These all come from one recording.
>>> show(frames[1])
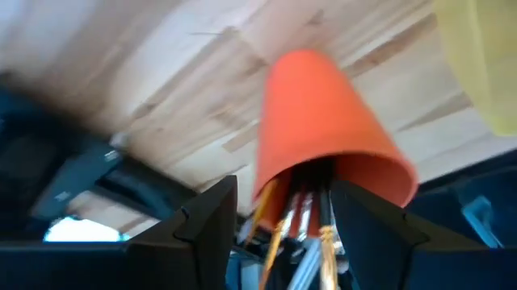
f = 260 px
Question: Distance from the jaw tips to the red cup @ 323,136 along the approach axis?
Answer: 1.4 cm

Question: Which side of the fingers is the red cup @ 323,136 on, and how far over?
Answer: right: 1.8 cm

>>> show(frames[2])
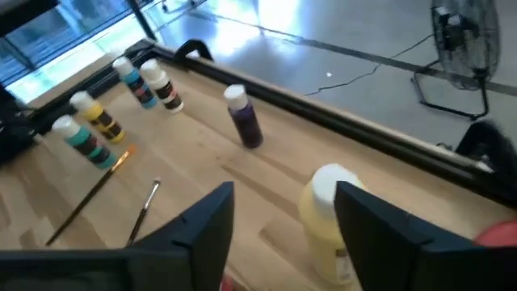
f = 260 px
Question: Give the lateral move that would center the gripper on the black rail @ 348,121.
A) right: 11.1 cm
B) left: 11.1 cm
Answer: A)

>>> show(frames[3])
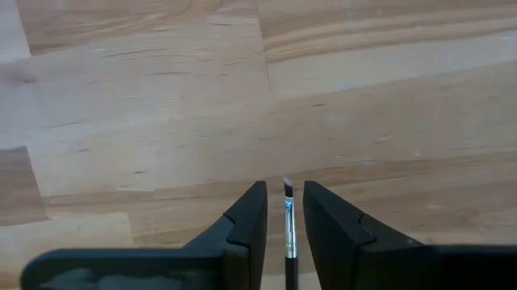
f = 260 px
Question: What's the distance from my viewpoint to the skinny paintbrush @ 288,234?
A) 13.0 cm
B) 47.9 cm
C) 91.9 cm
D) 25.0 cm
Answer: A)

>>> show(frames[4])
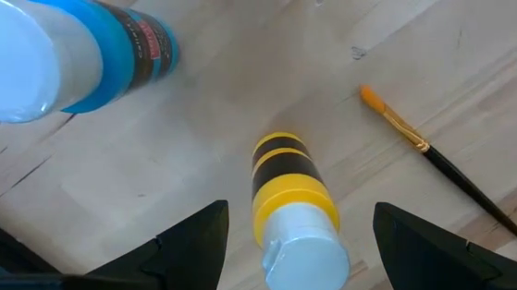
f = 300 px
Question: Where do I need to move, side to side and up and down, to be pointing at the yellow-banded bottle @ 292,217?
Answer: left: 0.5 cm and up: 0.7 cm

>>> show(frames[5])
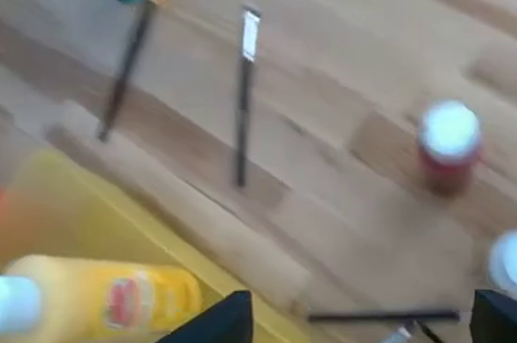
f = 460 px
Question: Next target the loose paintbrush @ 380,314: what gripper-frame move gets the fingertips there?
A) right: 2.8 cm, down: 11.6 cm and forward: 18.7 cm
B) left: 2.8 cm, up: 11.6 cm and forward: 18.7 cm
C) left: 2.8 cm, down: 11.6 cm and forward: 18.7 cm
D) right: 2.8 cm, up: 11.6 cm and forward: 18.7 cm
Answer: A)

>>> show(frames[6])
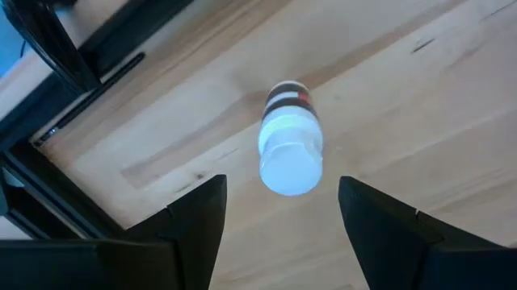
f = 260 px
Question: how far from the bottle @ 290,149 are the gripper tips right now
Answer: 1.8 cm

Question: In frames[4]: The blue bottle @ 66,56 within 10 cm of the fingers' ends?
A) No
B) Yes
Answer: B)

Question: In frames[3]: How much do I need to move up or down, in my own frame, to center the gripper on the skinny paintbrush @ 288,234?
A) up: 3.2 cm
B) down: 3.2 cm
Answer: B)

